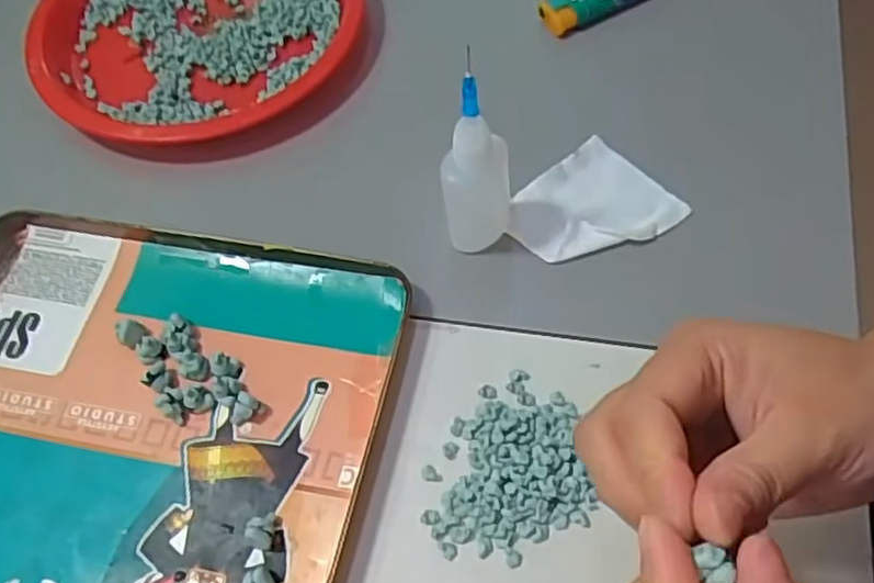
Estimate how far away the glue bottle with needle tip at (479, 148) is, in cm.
30.9
